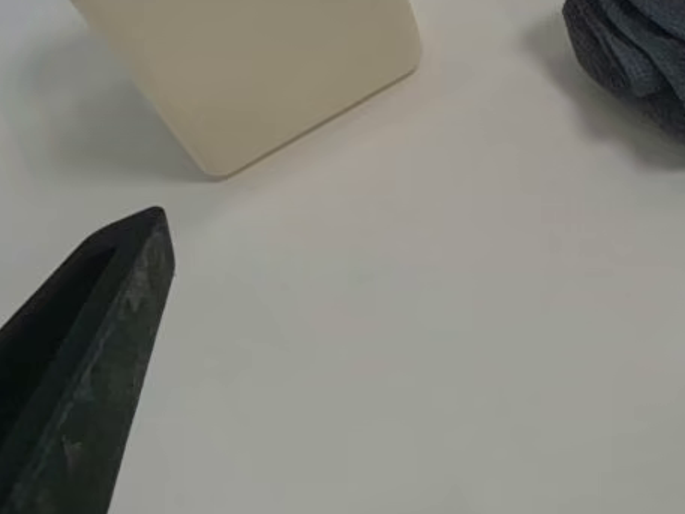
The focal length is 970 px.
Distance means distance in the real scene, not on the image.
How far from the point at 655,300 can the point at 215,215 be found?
0.609 ft

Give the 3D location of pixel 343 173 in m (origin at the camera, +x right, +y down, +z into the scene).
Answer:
(0.002, -0.035, 0.403)

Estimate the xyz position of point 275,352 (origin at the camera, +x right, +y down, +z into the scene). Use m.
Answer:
(-0.024, 0.036, 0.368)

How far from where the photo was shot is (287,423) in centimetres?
35.0

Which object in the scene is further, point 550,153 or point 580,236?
point 550,153

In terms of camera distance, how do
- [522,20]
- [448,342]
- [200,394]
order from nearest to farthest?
1. [448,342]
2. [200,394]
3. [522,20]

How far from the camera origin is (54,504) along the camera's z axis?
0.295ft

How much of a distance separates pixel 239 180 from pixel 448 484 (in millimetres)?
168

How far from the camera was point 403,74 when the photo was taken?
0.416m

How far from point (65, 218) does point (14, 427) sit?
0.365 metres

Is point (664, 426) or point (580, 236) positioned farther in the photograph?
point (580, 236)

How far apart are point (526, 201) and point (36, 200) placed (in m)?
0.225

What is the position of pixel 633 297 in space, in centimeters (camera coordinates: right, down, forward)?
(10.3, 1.4, 33.2)

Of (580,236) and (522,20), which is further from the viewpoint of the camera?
(522,20)

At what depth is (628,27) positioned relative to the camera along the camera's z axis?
348 millimetres

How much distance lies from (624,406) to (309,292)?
12.9 centimetres

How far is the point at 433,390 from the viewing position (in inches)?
13.31

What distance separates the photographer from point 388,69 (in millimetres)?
407

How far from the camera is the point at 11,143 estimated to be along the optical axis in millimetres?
480

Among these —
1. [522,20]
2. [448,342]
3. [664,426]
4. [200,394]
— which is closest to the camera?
[664,426]

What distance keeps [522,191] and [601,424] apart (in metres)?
0.101

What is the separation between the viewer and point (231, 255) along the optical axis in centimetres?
39.9

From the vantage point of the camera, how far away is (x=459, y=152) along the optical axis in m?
0.389
